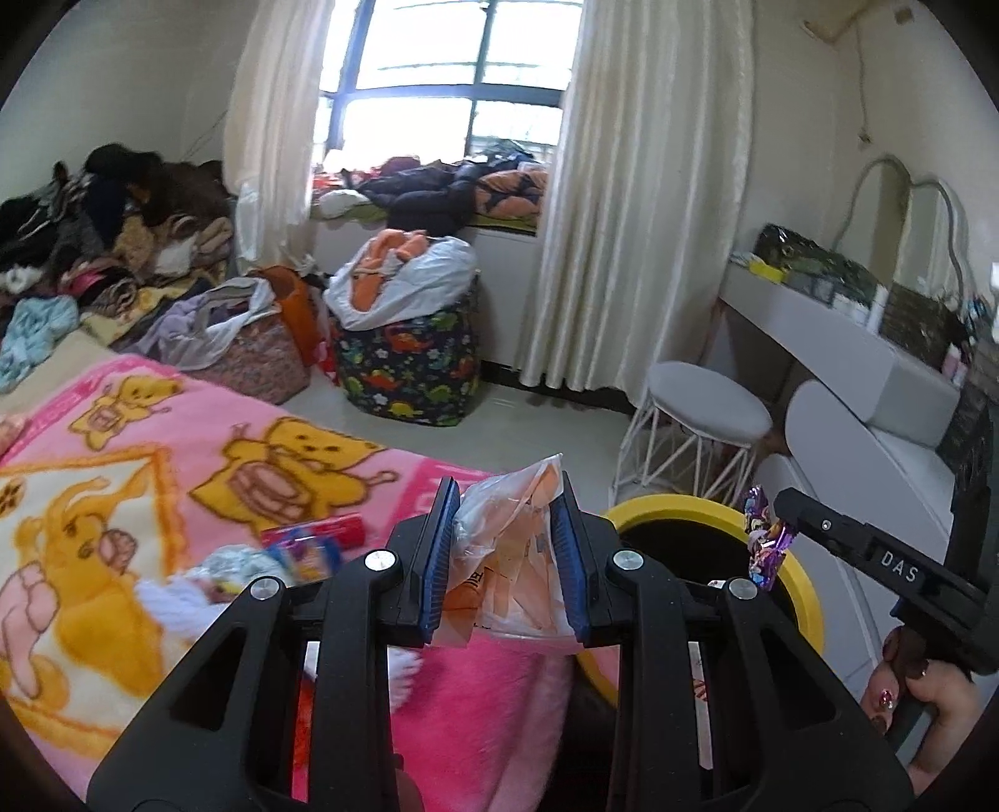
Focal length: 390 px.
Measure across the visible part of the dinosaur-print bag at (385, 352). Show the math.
Physical span ≈ 48.5 cm
Edges: (336, 354), (478, 350)
Span in pixels = √((478 - 336)² + (354 - 350)²) = 142 px
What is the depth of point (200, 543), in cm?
24.7
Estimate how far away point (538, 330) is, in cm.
130.2
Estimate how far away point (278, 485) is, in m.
0.33
